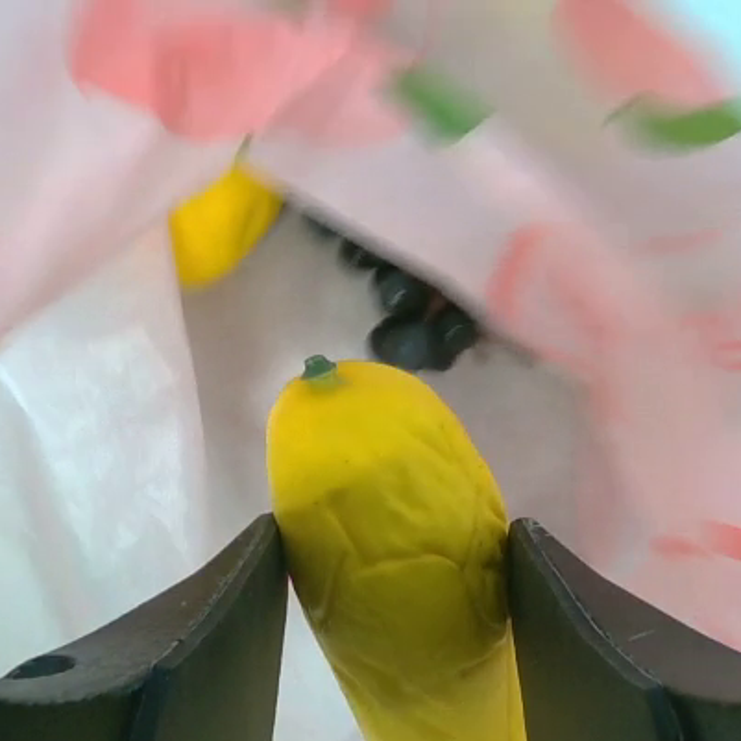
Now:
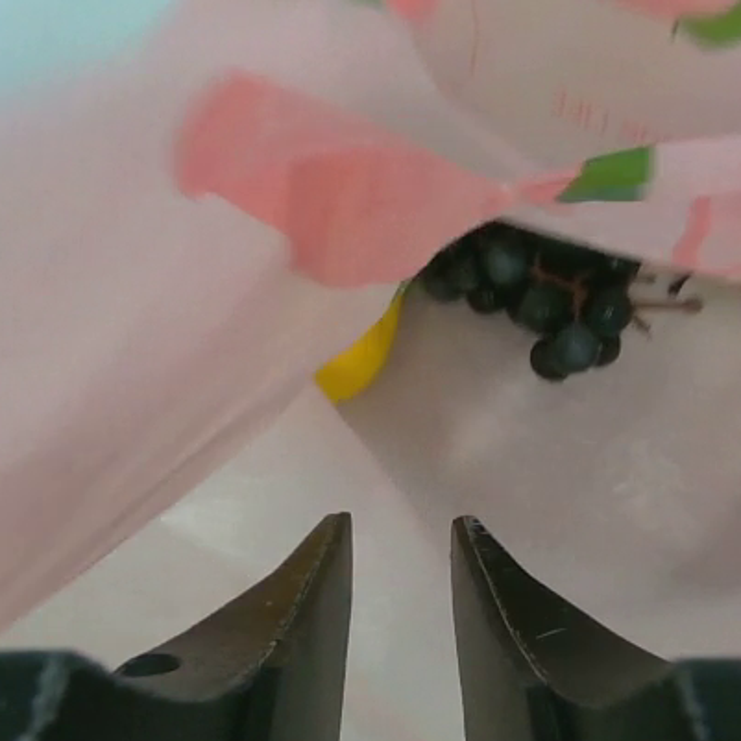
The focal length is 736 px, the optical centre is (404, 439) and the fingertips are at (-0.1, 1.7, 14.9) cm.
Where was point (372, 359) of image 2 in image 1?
[220, 253]
